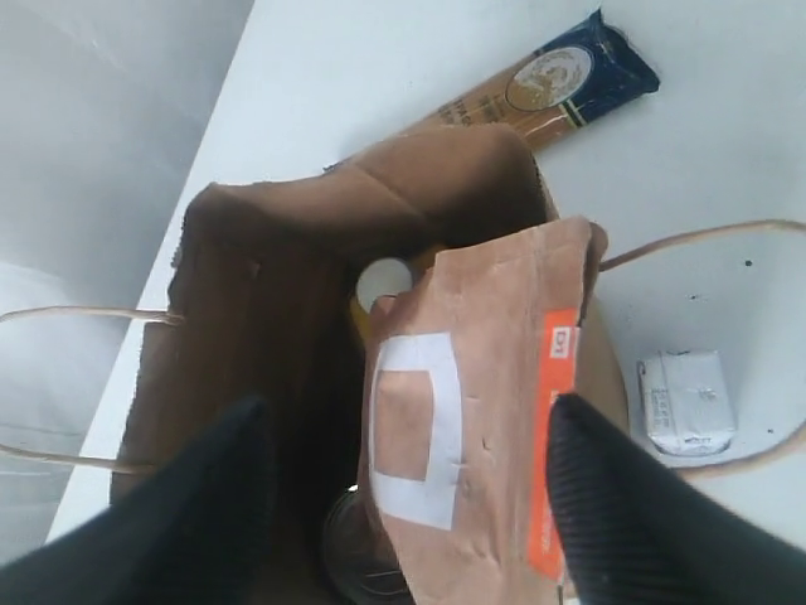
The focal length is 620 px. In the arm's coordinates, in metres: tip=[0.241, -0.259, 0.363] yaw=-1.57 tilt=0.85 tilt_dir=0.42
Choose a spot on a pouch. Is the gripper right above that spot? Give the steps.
Pouch: pixel (485, 468)
Spot straight below the gripper: (518, 473)
Gap right in the picture ≈ -0.015 m
Gap up in the picture ≈ 0.003 m
Picture right, in the arm's axes = (cos(yaw), sin(yaw)) = (cos(-1.57), sin(-1.57)) = (0.001, -1.000)
Picture up, in the arm's axes = (-sin(yaw), cos(yaw)) = (1.000, 0.001)
Move = gap right × picture right + gap up × picture up = -0.015 × (0.001, -1.000) + 0.003 × (1.000, 0.001) = (0.003, 0.015) m
New position = tip + move = (0.241, -0.259) + (0.003, 0.015) = (0.244, -0.244) m
Distance to move = √(0.003² + 0.015²) = 0.015 m
Lined up (within 0.02 m)? 0.015 < 0.02, so yes
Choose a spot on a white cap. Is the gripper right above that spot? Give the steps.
White cap: pixel (380, 281)
Spot straight below the gripper: (518, 473)
Gap right in the picture ≈ -0.104 m
Gap up in the picture ≈ 0.120 m
Picture right, in the arm's axes = (cos(yaw), sin(yaw)) = (cos(-1.57), sin(-1.57)) = (0.001, -1.000)
Picture up, in the arm's axes = (-sin(yaw), cos(yaw)) = (1.000, 0.001)
Move = gap right × picture right + gap up × picture up = -0.104 × (0.001, -1.000) + 0.120 × (1.000, 0.001) = (0.120, 0.104) m
New position = tip + move = (0.241, -0.259) + (0.120, 0.104) = (0.361, -0.155) m
Distance to move = √(0.120² + 0.104²) = 0.159 m
Lined up (within 0.02 m)? 0.159 ≥ 0.02, so no
